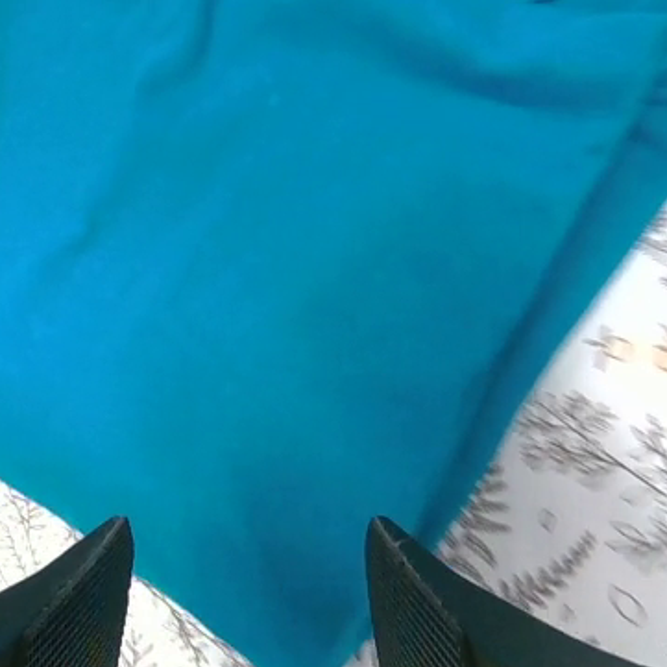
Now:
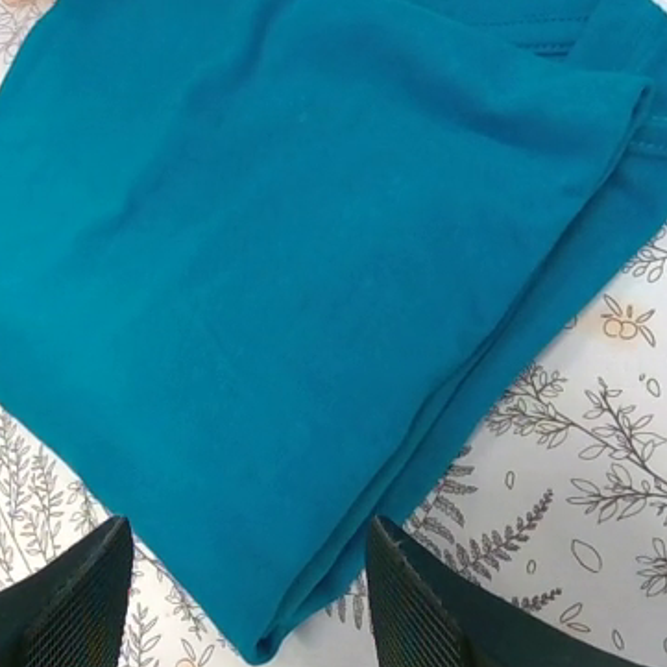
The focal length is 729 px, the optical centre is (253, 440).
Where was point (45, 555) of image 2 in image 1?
[25, 570]
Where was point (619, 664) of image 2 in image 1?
on the gripper
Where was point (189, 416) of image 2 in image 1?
[193, 437]
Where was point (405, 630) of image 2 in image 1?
on the gripper
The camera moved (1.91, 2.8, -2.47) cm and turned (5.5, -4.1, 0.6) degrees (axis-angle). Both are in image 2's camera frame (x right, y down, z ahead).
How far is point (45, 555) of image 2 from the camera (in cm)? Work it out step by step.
In image 1: (25, 570)
Lens distortion: small
Corrected for the turn = (25, 570) rotated by (-5.5, 4.1, -0.6) degrees = (79, 643)
Parallax in y = 643 - 555 = 88 px
Pixels from centre = 643 - 440 = 203 px
Depth = (focal length * move down - pixels from centre * move ahead) / parallax = (729 * 2.8 - 203 * (-2.47)) / 88 = (2041.2 - (-501.41)) / 88 = 2542.61 / 88 = 28.9 cm
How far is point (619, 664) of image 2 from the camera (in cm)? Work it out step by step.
In image 1: it moves with the camera, so can't triangulate
Depth ≈ 7.8 cm
